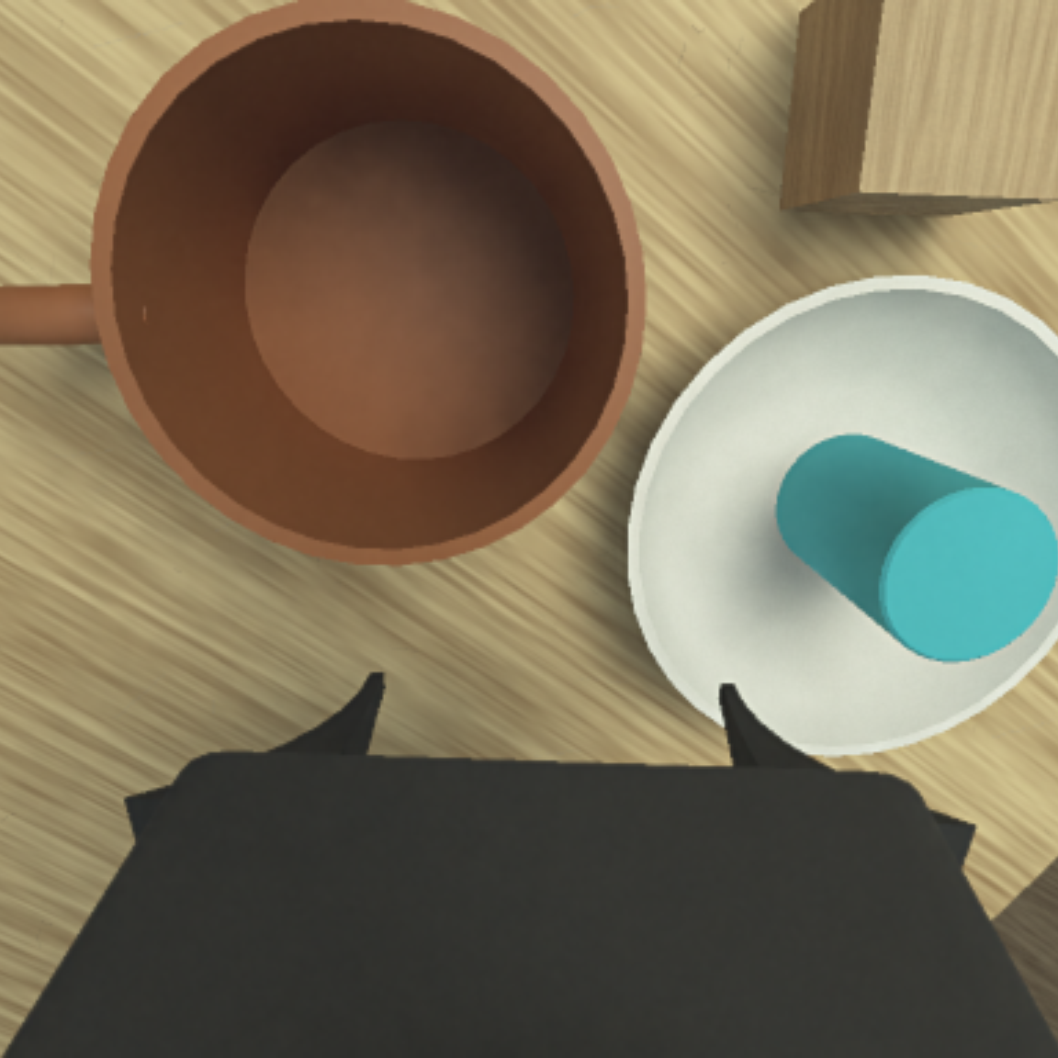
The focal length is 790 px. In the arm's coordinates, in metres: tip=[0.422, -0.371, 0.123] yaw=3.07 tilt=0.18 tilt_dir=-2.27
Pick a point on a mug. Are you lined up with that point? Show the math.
Mug: at (356, 282)
Spot straight below the gripper: (526, 555)
Offset right in the picture ≈ -0.042 m
Offset up in the picture ≈ 0.072 m
Picture right, in the arm's axes = (cos(yaw), sin(yaw)) = (cos(3.07), sin(3.07)) = (-0.997, 0.072)
Picture up, in the arm's axes = (-sin(yaw), cos(yaw)) = (-0.072, -0.997)
Move = offset right * picture right + offset up * picture up = -0.042 * (-0.997, 0.072) + 0.072 * (-0.072, -0.997) = (0.037, -0.075) m
Goal = tip + move = (0.422, -0.371) + (0.037, -0.075) = (0.459, -0.446) m
Length of the move = sqrt(0.037^2 + (-0.075)^2) = 0.084 m
Lined up (within 0.02 m)? 0.084 >= 0.02, so no
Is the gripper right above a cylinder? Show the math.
Cylinder: at (918, 546)
Spot straight below the gripper: (526, 555)
Offset right in the picture ≈ 0.076 m
Offset up in the picture ≈ 0.023 m
Picture right, in the arm's axes = (cos(yaw), sin(yaw)) = (cos(3.07), sin(3.07)) = (-0.997, 0.072)
Picture up, in the arm's axes = (-sin(yaw), cos(yaw)) = (-0.072, -0.997)
Move = offset right * picture right + offset up * picture up = 0.076 * (-0.997, 0.072) + 0.023 * (-0.072, -0.997) = (-0.077, -0.017) m
Goal = tip + move = (0.422, -0.371) + (-0.077, -0.017) = (0.345, -0.388) m
Length of the move = sqrt((-0.077)^2 + (-0.017)^2) = 0.079 m
Lined up (within 0.02 m)? 0.079 >= 0.02, so no
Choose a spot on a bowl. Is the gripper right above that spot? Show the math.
Bowl: at (874, 384)
Spot straight below the gripper: (526, 555)
Offset right in the picture ≈ 0.092 m
Offset up in the picture ≈ 0.049 m
Picture right, in the arm's axes = (cos(yaw), sin(yaw)) = (cos(3.07), sin(3.07)) = (-0.997, 0.072)
Picture up, in the arm's axes = (-sin(yaw), cos(yaw)) = (-0.072, -0.997)
Move = offset right * picture right + offset up * picture up = 0.092 * (-0.997, 0.072) + 0.049 * (-0.072, -0.997) = (-0.095, -0.042) m
Goal = tip + move = (0.422, -0.371) + (-0.095, -0.042) = (0.327, -0.413) m
Length of the move = sqrt((-0.095)^2 + (-0.042)^2) = 0.104 m
Lined up (within 0.02 m)? 0.104 >= 0.02, so no
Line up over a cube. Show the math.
Cube: at (935, 106)
Spot straight below the gripper: (526, 555)
Offset right in the picture ≈ 0.076 m
Offset up in the picture ≈ 0.108 m
Picture right, in the arm's axes = (cos(yaw), sin(yaw)) = (cos(3.07), sin(3.07)) = (-0.997, 0.072)
Picture up, in the arm's axes = (-sin(yaw), cos(yaw)) = (-0.072, -0.997)
Move = offset right * picture right + offset up * picture up = 0.076 * (-0.997, 0.072) + 0.108 * (-0.072, -0.997) = (-0.084, -0.102) m
Goal = tip + move = (0.422, -0.371) + (-0.084, -0.102) = (0.338, -0.473) m
Length of the move = sqrt((-0.084)^2 + (-0.102)^2) = 0.132 m
Lined up already (within 0.02 m)? 0.132 >= 0.02, so no
